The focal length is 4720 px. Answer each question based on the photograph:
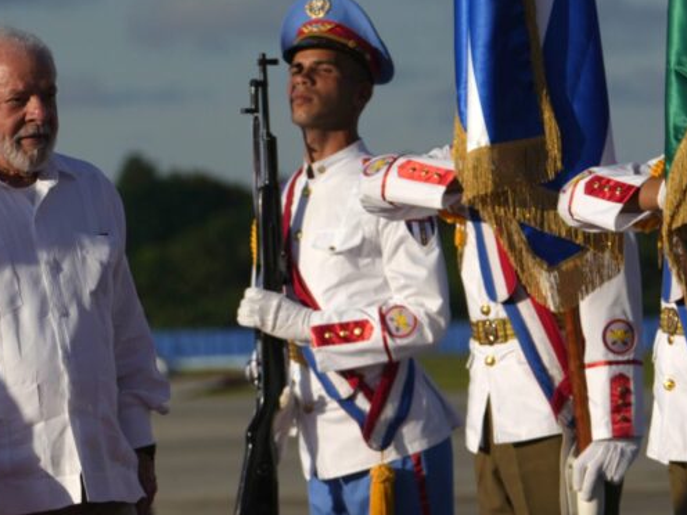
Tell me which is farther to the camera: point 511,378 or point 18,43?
point 511,378

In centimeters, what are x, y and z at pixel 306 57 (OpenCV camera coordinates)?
(-11, -62, 1455)

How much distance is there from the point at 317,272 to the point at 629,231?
81.4 inches

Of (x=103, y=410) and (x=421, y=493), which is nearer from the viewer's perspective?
(x=103, y=410)

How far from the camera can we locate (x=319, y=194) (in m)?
14.4

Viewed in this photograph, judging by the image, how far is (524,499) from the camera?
12871 mm

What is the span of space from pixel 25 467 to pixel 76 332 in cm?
39

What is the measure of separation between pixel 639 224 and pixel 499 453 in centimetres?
130

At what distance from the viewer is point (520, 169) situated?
12.5 metres

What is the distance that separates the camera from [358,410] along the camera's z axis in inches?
557

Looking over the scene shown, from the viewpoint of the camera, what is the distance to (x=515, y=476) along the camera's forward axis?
510 inches

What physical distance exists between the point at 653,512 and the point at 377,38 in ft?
53.6

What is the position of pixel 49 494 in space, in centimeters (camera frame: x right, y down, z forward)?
(-66, 53, 1060)

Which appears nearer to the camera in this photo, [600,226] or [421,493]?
[600,226]

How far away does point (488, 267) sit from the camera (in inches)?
517

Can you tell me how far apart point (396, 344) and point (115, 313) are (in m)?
2.58

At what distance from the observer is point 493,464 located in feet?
43.2

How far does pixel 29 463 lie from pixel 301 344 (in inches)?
151

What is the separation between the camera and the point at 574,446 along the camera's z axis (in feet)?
41.9

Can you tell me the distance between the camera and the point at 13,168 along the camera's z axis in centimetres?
1081

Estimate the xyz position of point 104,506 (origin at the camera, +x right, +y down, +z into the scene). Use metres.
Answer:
(-0.55, 0.57, 10.87)
